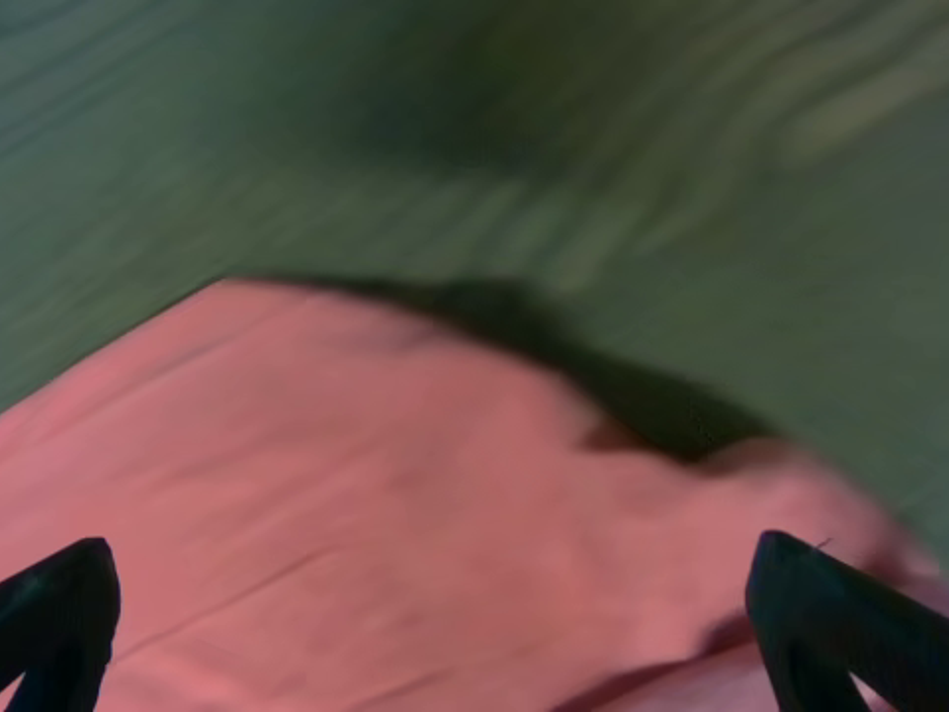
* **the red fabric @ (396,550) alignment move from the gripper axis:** left: 0.014 m, then down: 0.117 m
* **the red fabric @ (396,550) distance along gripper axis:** 0.140 m
